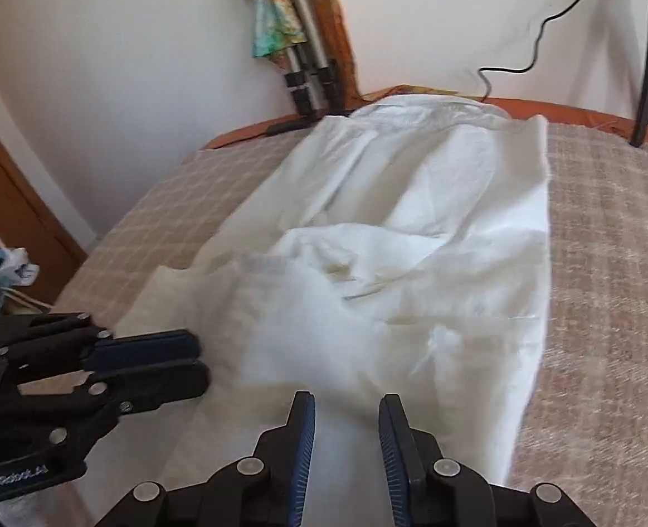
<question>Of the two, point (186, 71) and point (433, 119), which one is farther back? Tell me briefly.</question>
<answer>point (186, 71)</answer>
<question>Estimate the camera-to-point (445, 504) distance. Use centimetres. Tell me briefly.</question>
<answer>I'd estimate 5.8 cm.</answer>
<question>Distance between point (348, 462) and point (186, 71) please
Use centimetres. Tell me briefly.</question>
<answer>I'd say 63.8 cm.</answer>
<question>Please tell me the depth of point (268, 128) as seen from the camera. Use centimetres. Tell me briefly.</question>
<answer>Roughly 46.8 cm.</answer>
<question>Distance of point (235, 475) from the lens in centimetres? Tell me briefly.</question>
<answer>It's 6.5 cm away.</answer>
